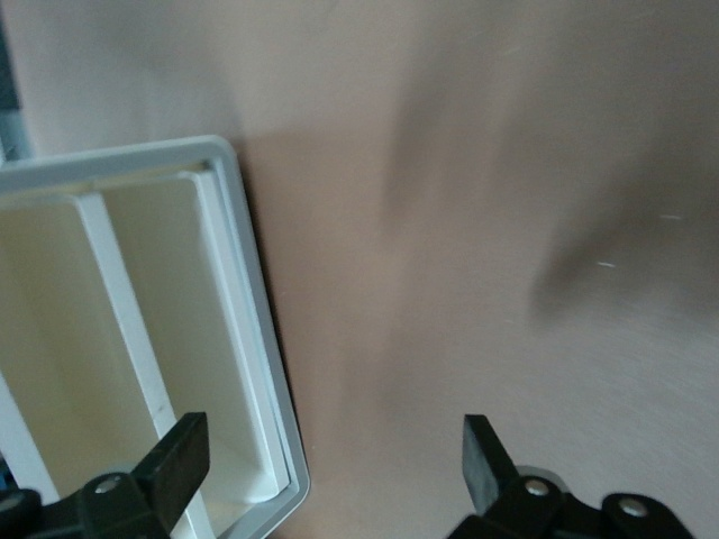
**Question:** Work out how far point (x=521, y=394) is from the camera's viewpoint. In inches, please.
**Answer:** 7.8

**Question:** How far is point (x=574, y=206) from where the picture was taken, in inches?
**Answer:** 6.3

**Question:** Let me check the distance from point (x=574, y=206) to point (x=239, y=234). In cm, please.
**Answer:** 20.1

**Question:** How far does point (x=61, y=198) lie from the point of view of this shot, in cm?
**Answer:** 21.4

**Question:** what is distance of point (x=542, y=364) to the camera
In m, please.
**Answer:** 0.187

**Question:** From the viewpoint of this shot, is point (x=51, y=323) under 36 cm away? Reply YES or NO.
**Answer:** NO

